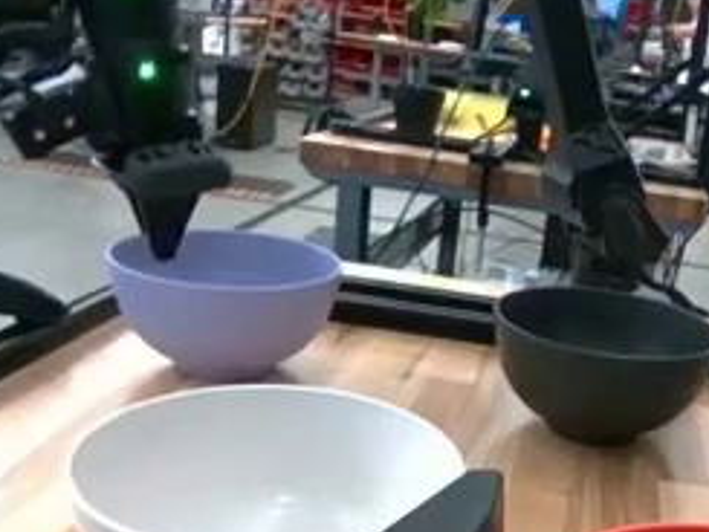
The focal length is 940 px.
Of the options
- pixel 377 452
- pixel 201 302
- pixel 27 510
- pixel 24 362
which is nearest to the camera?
pixel 377 452

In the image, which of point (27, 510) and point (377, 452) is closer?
point (377, 452)

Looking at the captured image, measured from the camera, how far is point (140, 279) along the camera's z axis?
0.62 m

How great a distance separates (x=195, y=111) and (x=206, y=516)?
0.989 feet

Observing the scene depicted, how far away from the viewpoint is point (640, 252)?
27.47 inches

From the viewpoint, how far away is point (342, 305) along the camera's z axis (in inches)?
31.60

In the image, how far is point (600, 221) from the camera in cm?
69.4

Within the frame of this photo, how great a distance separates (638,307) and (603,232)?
7.1 cm

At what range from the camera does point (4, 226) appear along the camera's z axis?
4.37 m

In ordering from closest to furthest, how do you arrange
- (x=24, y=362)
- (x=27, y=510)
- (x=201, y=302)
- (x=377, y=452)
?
(x=377, y=452)
(x=27, y=510)
(x=201, y=302)
(x=24, y=362)

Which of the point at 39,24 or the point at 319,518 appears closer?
the point at 319,518

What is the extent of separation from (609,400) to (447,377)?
171mm

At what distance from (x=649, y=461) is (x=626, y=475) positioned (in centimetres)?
2.9

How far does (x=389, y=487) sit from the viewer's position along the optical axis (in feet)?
1.45

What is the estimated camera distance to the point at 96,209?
480.8cm

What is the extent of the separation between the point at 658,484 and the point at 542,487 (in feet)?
0.24

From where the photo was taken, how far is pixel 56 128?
64.0 cm

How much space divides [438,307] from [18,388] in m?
0.32

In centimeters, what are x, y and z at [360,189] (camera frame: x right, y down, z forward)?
(2.1, -15.0, 193.7)

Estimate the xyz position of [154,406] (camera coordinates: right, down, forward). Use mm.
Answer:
(-83, 61, 431)

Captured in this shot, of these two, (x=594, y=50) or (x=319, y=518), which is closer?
(x=319, y=518)

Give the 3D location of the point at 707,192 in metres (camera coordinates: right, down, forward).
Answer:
(0.684, -0.151, 1.756)

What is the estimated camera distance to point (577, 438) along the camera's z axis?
1.902 feet
